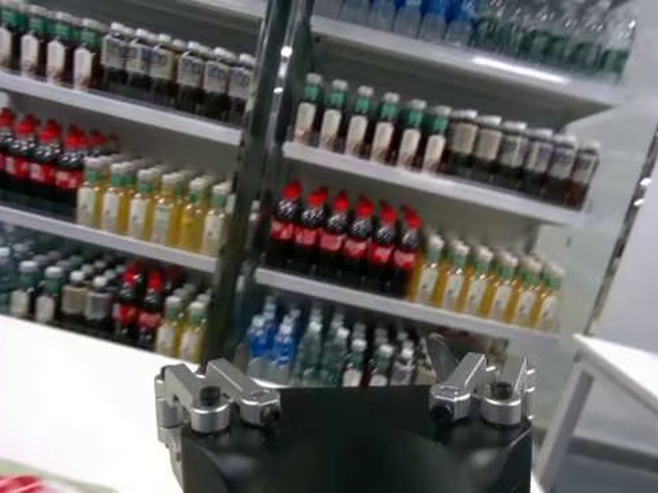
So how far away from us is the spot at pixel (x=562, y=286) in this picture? 1286 millimeters
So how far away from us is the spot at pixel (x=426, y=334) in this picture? 1474 millimeters
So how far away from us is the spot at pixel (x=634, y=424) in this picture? 2091 millimeters
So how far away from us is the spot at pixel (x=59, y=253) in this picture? 1420 millimeters
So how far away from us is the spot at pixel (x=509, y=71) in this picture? 1196 millimeters
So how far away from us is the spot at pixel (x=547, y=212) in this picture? 1226 millimeters
